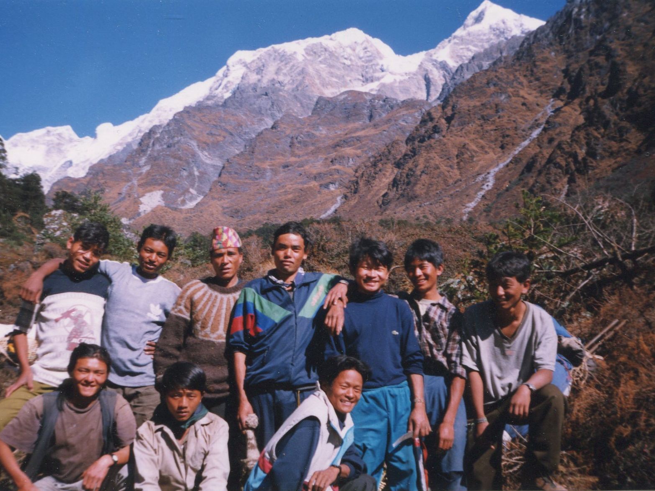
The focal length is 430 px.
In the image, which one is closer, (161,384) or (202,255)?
(161,384)

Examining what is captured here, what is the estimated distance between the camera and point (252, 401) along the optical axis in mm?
2570

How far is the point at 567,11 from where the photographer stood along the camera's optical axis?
250 feet

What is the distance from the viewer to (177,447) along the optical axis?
2.39 m

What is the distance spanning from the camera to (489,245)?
4983 mm

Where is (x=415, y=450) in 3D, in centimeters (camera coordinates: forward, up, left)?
(244, -118, -51)

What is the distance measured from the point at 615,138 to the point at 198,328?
55119 millimetres

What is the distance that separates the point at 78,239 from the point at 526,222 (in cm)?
444

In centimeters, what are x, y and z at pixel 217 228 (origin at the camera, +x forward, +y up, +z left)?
(292, 12, 74)

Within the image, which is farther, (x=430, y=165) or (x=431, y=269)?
(x=430, y=165)

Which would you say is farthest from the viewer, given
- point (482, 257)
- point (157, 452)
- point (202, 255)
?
point (202, 255)

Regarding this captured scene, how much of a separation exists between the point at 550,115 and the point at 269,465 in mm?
78372

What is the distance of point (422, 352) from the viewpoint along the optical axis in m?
2.66

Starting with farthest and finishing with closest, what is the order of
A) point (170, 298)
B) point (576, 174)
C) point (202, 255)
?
point (576, 174) > point (202, 255) > point (170, 298)

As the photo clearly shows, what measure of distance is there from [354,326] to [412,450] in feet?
2.58

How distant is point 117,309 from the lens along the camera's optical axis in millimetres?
2777

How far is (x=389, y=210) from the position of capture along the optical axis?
72.7 metres

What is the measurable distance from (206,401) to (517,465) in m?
2.00

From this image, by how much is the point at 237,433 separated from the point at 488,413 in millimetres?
1548

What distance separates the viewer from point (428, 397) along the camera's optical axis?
2.59 m

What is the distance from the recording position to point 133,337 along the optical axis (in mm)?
2732

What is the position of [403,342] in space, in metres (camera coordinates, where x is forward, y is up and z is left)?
(2.56, -0.58, -0.46)

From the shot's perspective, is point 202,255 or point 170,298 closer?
point 170,298
